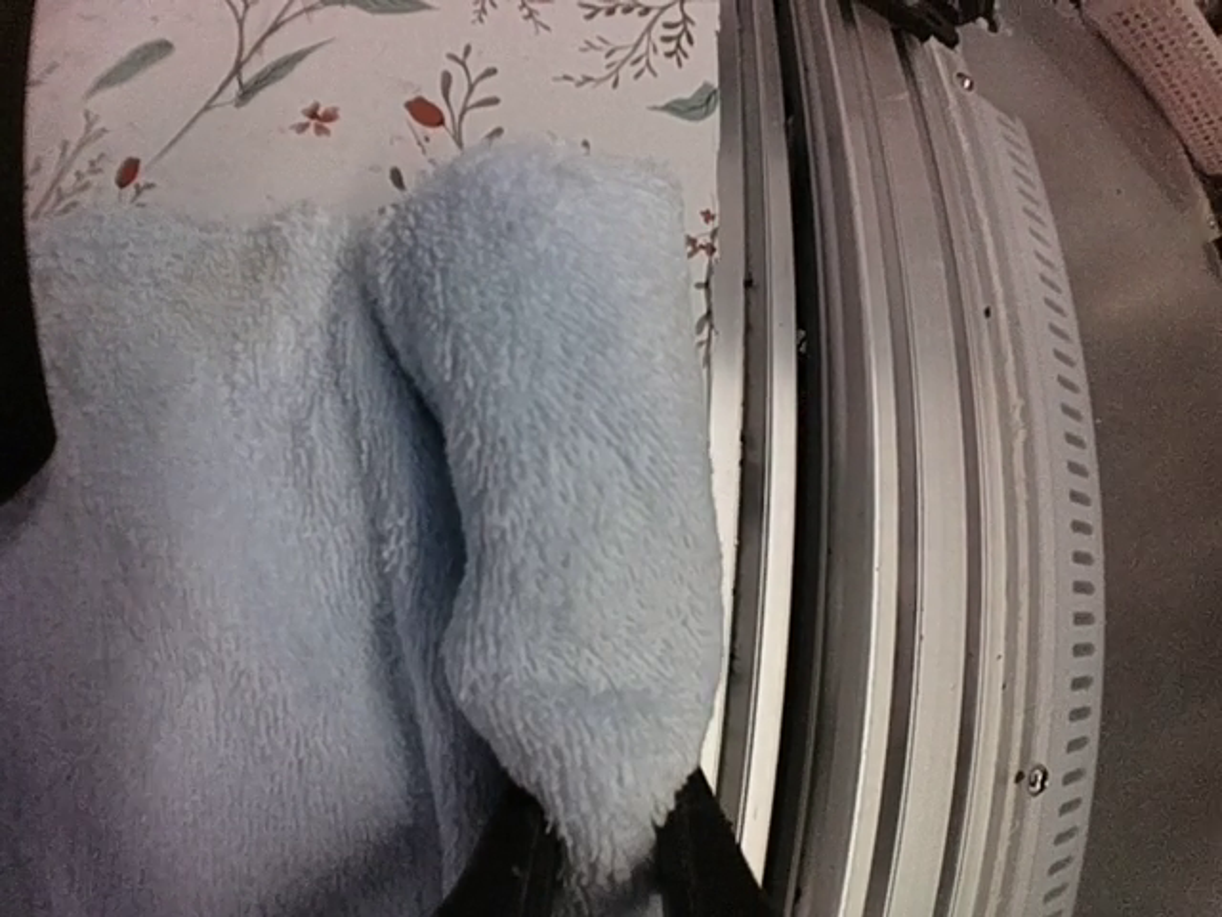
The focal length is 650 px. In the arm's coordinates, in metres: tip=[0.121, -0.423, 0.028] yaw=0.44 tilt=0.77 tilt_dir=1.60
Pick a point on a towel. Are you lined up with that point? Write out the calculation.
Towel: at (358, 553)
Spot straight below the gripper: (607, 778)
Gap right in the picture ≈ -0.039 m
Gap up in the picture ≈ 0.035 m
Picture right, in the arm's axes = (cos(yaw), sin(yaw)) = (cos(0.44), sin(0.44)) = (0.905, 0.426)
Picture up, in the arm's axes = (-sin(yaw), cos(yaw)) = (-0.426, 0.905)
Move = gap right · picture right + gap up · picture up = -0.039 · (0.905, 0.426) + 0.035 · (-0.426, 0.905) = (-0.050, 0.015) m
Goal = tip + move = (0.121, -0.423) + (-0.050, 0.015) = (0.071, -0.408) m
Distance to move = √((-0.050)² + 0.015²) = 0.052 m
Lined up (within 0.02 m)? 0.052 ≥ 0.02, so no
